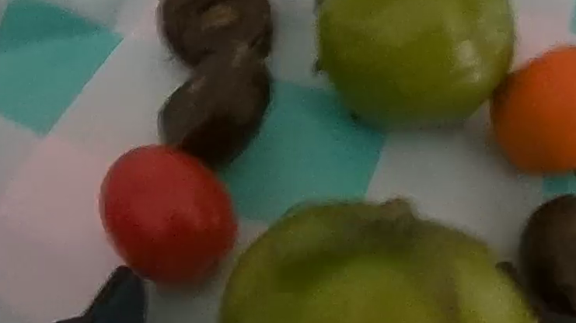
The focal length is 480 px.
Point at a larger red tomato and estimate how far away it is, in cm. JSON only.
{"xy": [169, 214], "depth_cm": 11.2}
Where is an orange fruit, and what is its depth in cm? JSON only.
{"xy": [557, 112], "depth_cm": 12.4}
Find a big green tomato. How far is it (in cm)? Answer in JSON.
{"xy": [415, 28], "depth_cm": 12.0}
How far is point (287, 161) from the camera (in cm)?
14.5
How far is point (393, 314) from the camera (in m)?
0.07
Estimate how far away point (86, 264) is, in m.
0.12
